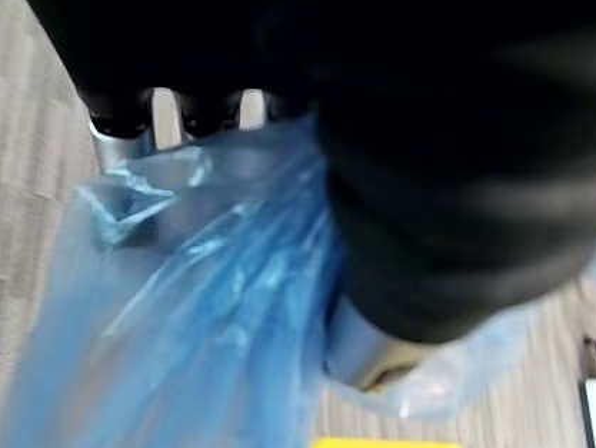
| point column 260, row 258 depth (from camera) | 9.5 cm. |
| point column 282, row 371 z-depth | 9.2 cm. |
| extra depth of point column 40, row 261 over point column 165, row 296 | 50.0 cm. |
